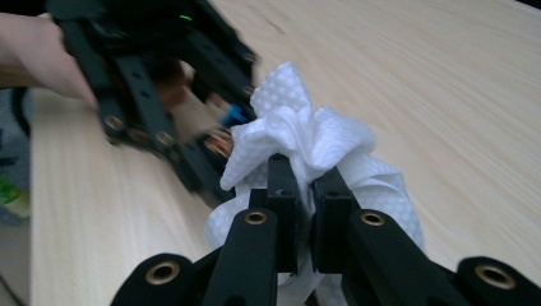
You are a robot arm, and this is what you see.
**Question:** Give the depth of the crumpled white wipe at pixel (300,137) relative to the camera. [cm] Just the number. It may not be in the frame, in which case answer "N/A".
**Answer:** 9

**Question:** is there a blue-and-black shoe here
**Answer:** no

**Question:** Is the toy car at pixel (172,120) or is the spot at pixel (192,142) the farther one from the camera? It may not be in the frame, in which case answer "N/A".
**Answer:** N/A

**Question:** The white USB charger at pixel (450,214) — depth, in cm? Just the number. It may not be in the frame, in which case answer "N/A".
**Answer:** N/A

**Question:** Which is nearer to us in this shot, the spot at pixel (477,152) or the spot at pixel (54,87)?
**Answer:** spot at pixel (54,87)

